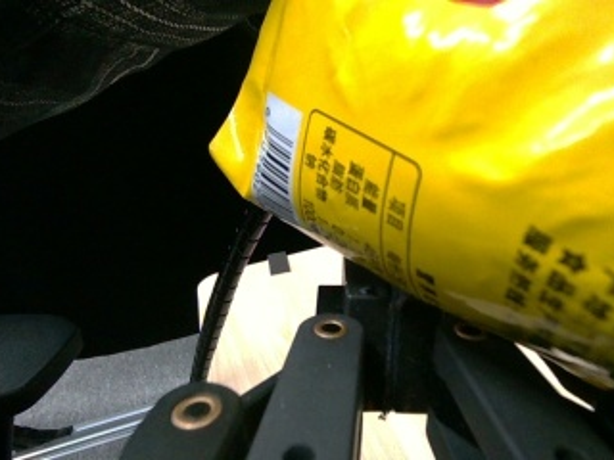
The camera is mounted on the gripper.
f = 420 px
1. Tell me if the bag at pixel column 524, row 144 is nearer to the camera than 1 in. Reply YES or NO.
NO
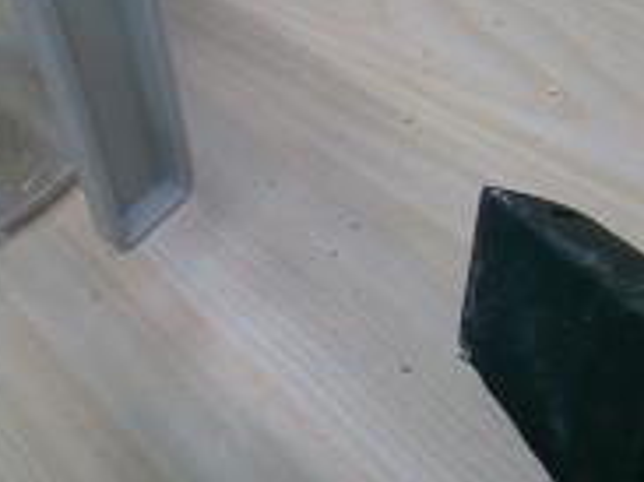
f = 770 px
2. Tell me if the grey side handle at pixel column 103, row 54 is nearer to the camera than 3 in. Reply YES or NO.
NO
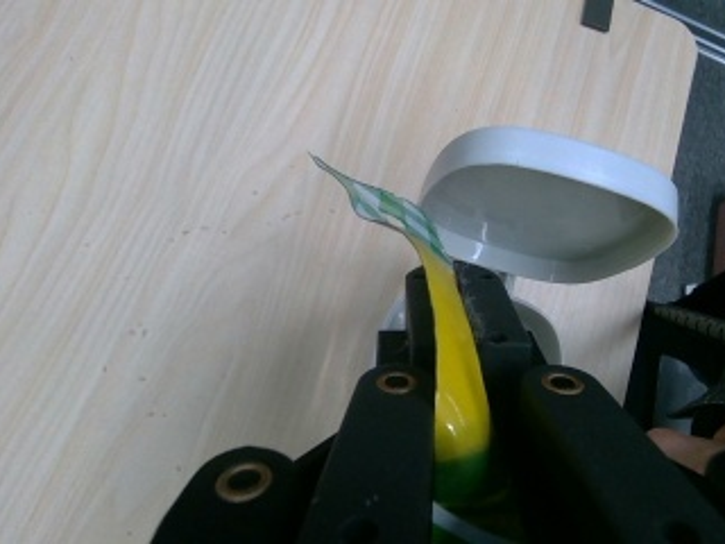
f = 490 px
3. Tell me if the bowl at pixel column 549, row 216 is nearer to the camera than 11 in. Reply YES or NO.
YES
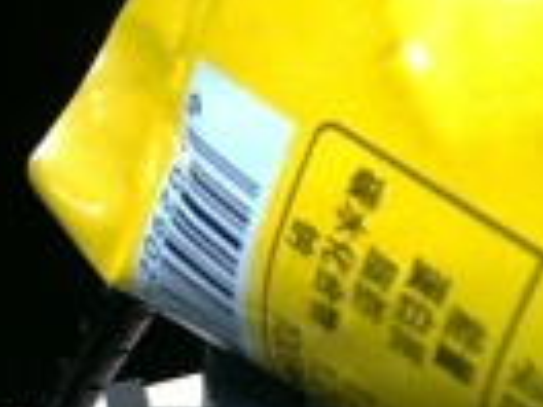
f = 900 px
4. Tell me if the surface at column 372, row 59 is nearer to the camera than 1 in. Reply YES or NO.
NO
